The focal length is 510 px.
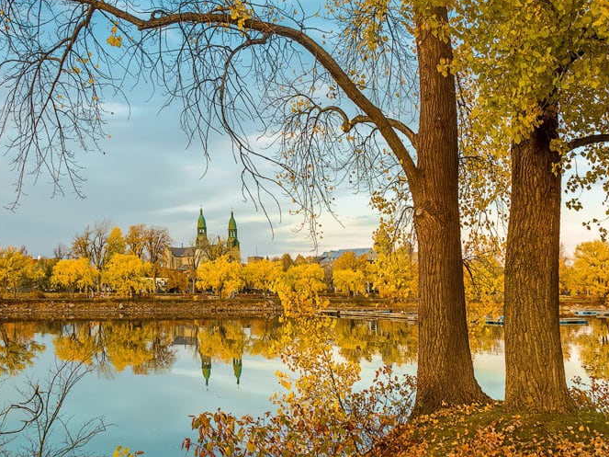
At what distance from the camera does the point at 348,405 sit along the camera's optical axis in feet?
25.2

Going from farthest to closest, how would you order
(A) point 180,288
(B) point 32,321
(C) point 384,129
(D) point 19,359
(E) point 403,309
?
(A) point 180,288 → (E) point 403,309 → (B) point 32,321 → (D) point 19,359 → (C) point 384,129

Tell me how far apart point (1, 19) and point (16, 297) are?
64.0 metres

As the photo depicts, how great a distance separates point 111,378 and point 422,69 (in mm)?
16896

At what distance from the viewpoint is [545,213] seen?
6155mm

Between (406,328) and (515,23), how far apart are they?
34.8 metres

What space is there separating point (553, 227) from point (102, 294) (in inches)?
2666

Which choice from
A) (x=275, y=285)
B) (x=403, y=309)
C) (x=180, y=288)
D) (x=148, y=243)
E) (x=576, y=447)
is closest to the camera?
(x=576, y=447)

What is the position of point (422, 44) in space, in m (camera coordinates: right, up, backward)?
(1.77, 2.73, -7.51)

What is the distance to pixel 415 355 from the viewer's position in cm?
2193

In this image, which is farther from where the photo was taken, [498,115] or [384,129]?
[384,129]

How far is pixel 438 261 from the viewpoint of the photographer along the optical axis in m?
7.01

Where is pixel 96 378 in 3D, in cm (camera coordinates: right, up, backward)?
(-777, -564, -1923)

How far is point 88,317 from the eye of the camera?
5195cm

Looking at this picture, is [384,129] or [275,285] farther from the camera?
[275,285]

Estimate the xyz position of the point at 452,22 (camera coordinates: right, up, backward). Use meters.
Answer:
(1.59, 2.20, -5.40)

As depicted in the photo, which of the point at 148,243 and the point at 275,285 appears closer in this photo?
the point at 275,285

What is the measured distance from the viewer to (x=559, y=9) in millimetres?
4559

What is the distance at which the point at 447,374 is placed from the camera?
686cm

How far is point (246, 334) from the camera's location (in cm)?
3538

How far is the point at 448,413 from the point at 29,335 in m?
34.1

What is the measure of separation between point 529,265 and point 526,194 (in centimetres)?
89

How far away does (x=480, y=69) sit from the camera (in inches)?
204
